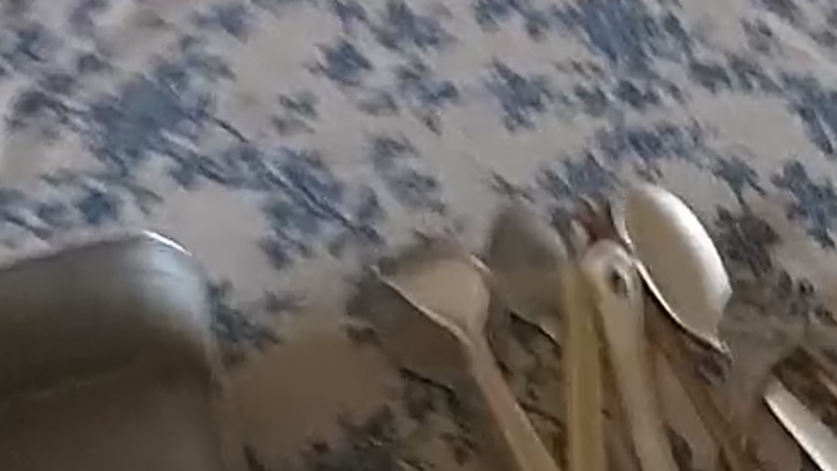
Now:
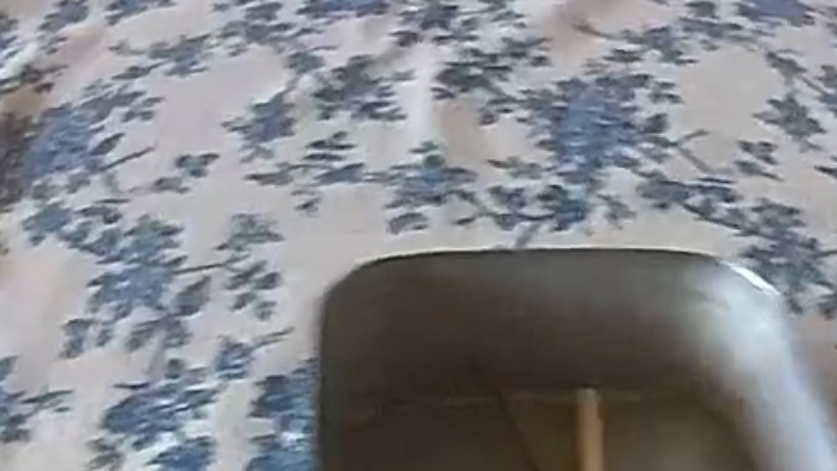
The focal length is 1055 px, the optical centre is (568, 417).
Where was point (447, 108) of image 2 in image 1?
[16, 137]
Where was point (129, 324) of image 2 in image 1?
out of view
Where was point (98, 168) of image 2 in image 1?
out of view
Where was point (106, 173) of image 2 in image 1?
out of view
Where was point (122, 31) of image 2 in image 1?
out of view
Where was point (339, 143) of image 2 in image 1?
out of view
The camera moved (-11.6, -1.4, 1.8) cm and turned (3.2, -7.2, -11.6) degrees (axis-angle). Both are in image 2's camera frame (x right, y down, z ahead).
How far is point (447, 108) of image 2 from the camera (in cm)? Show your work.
Same point in image 1: (16, 137)
Lens distortion: too large to triangulate
Estimated depth ≈ 43.5 cm
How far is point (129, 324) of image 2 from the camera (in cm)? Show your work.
Same point in image 1: out of view, so can't triangulate
Estimated depth ≈ 32.5 cm
